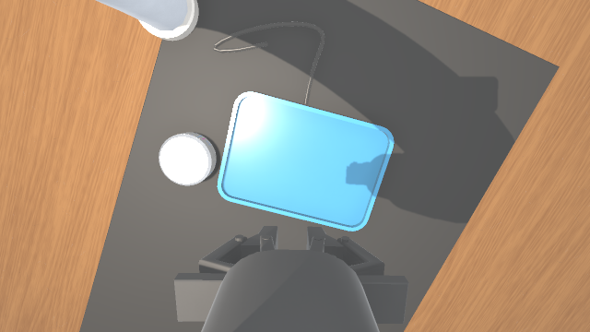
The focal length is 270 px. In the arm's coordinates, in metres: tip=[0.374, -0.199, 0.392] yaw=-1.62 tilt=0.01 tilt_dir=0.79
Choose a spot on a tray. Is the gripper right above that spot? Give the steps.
Tray: pixel (303, 161)
Spot straight below the gripper: (294, 157)
Error right in the picture ≈ 0.016 m
Error up in the picture ≈ -0.008 m
Picture right, in the arm's axes = (cos(yaw), sin(yaw)) = (cos(-1.62), sin(-1.62)) = (-0.049, -0.999)
Picture up, in the arm's axes = (-sin(yaw), cos(yaw)) = (0.999, -0.049)
Move = error right * picture right + error up * picture up = 0.016 * (-0.049, -0.999) + (-0.008) * (0.999, -0.049) = (-0.009, -0.016) m
New position = tip + move = (0.374, -0.199) + (-0.009, -0.016) = (0.365, -0.215) m
Length of the move = sqrt((-0.009)^2 + (-0.016)^2) = 0.018 m
Lined up (within 0.02 m)? 0.018 < 0.02, so yes
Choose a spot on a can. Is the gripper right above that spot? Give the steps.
Can: pixel (187, 159)
Spot straight below the gripper: (294, 157)
Error right in the picture ≈ -0.170 m
Error up in the picture ≈ 0.001 m
Picture right, in the arm's axes = (cos(yaw), sin(yaw)) = (cos(-1.62), sin(-1.62)) = (-0.049, -0.999)
Picture up, in the arm's axes = (-sin(yaw), cos(yaw)) = (0.999, -0.049)
Move = error right * picture right + error up * picture up = -0.170 * (-0.049, -0.999) + 0.001 * (0.999, -0.049) = (0.009, 0.170) m
New position = tip + move = (0.374, -0.199) + (0.009, 0.170) = (0.383, -0.029) m
Length of the move = sqrt(0.009^2 + 0.170^2) = 0.170 m
Lined up (within 0.02 m)? 0.170 >= 0.02, so no
